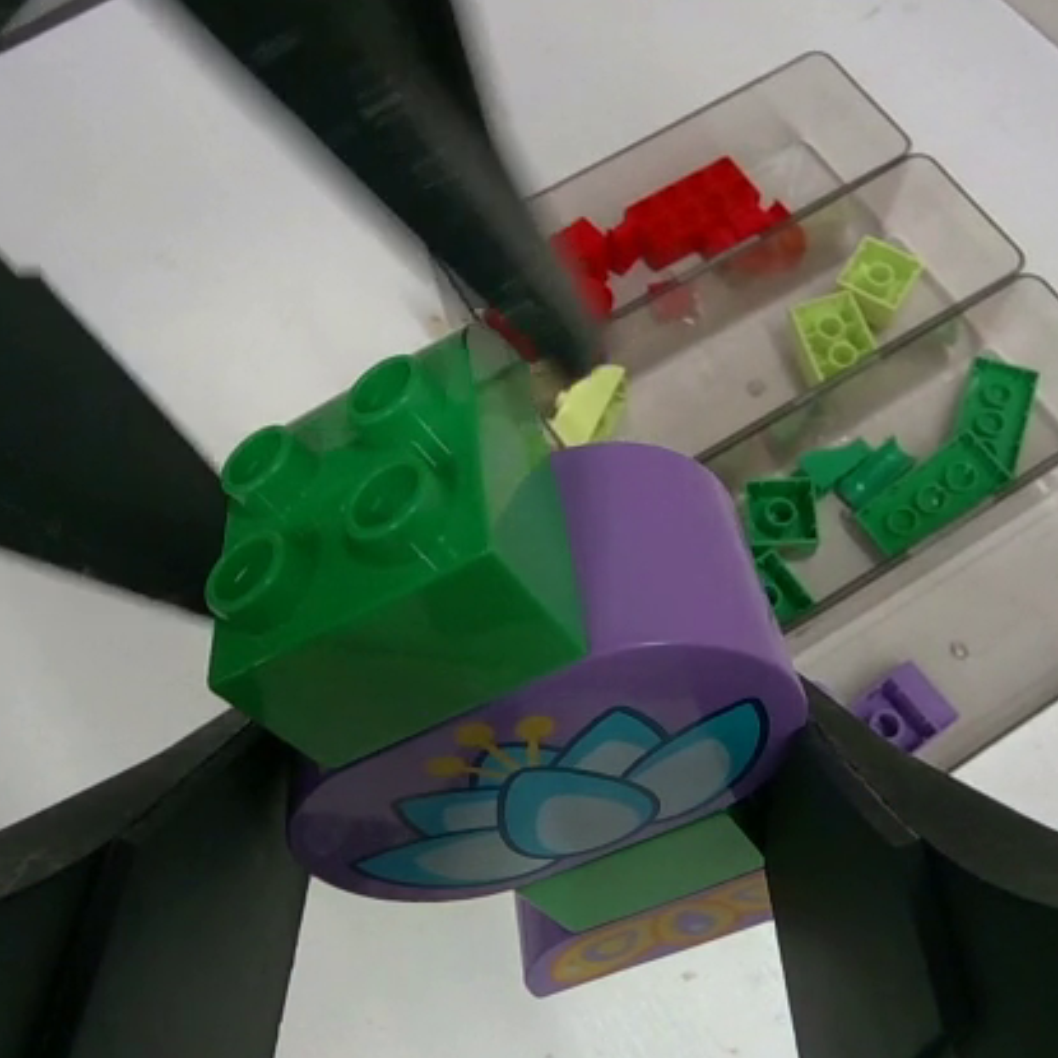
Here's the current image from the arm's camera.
Question: Numbering the items starting from the image's left edge, which gets number 1, the purple brick near column 903, row 707 or the green brick near column 393, row 585?
Answer: the green brick

Question: Which horizontal direction in the camera image points from the purple brick near column 903, row 707 toward the green brick near column 393, row 585: right or left?
Answer: left

Question: To bring the camera into contact with one of the purple brick near column 903, row 707 or the green brick near column 393, row 585, which needs more travel?
Answer: the purple brick

